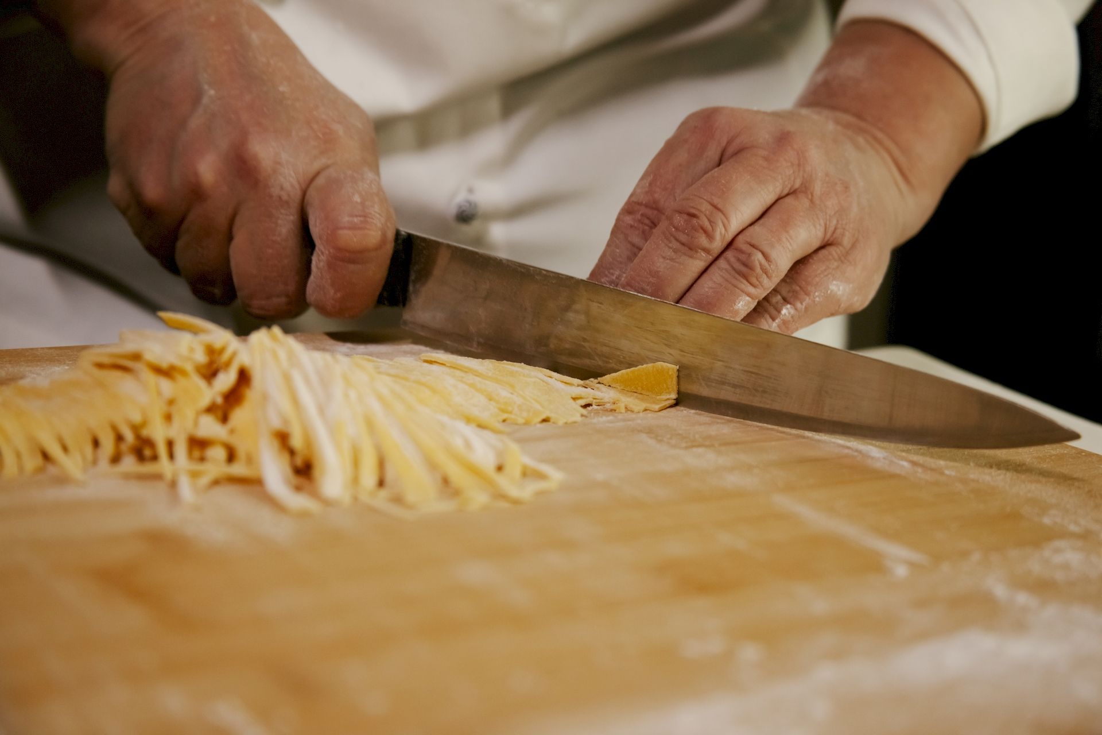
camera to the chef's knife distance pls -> The chef's knife sits about 44.2 cm away.
